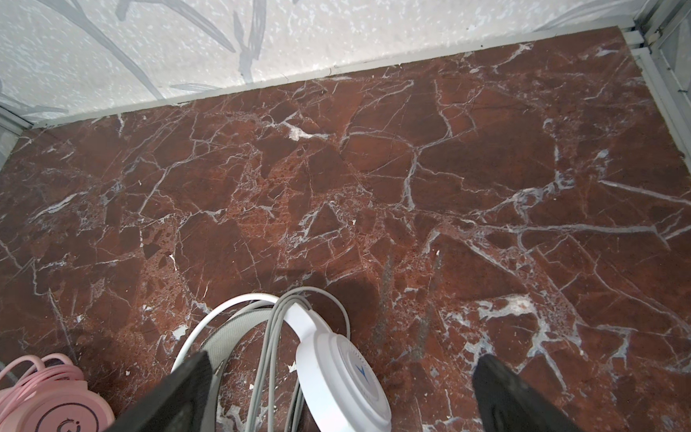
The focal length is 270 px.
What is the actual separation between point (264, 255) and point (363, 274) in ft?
0.428

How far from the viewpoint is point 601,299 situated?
25.6cm

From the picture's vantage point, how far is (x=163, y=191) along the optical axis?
42.3 cm

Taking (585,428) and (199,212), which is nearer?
(585,428)

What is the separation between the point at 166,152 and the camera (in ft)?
1.491

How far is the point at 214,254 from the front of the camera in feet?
1.188

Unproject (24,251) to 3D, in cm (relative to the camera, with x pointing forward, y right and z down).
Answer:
(44.5, -55.1, 5.7)

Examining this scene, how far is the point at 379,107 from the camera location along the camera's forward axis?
1.280ft

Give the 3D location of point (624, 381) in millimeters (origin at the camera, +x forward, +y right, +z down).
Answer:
(233, 234, 130)

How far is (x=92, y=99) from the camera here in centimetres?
54.9

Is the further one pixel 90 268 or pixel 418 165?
pixel 90 268

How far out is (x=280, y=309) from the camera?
25.9 cm

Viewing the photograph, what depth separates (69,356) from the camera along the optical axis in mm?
354

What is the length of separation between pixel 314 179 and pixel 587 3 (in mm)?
434

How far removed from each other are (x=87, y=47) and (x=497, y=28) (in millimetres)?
676

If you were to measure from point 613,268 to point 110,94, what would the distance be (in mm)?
839

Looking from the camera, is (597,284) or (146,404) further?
(597,284)

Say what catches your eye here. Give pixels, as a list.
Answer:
- grey-white cable [272, 344]
